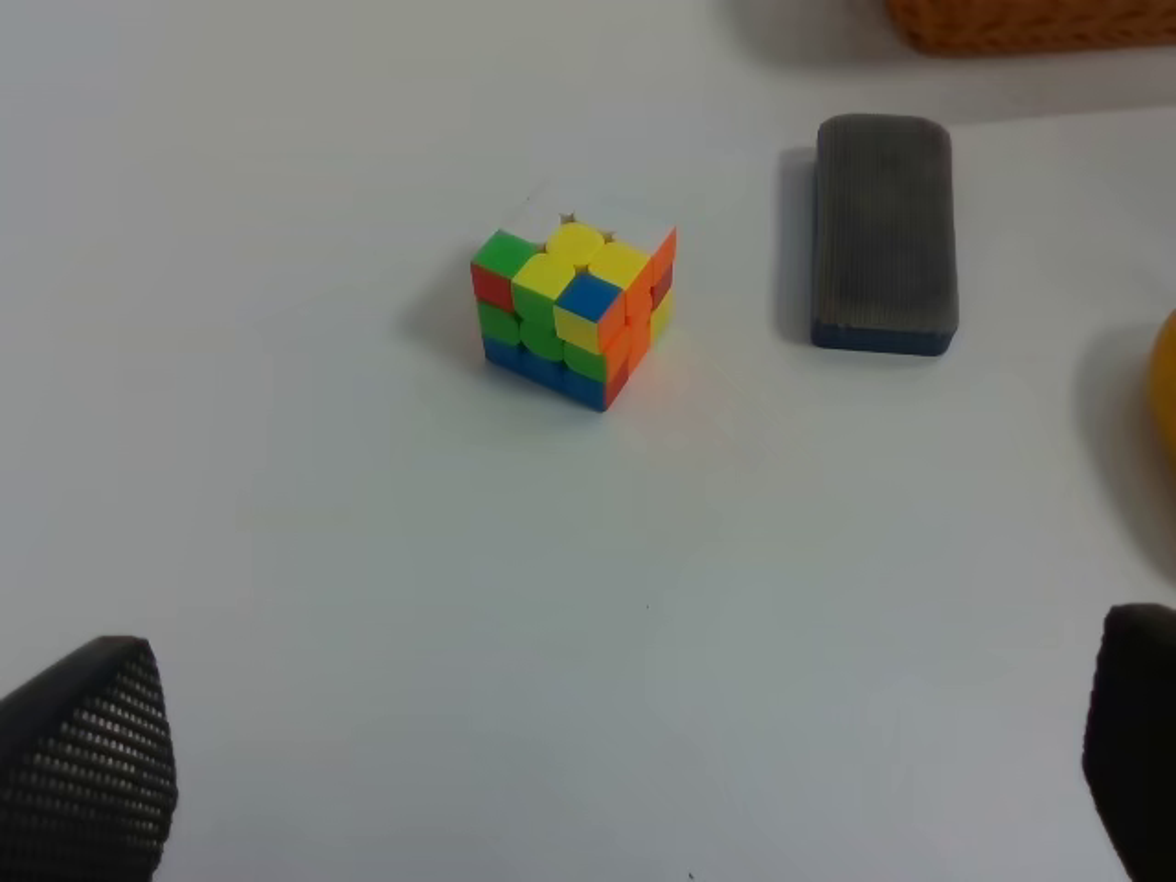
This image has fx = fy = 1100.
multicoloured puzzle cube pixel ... (574,313)
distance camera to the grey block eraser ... 0.385 m.
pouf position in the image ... No pouf in view.
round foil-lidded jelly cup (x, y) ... Can't see any round foil-lidded jelly cup.
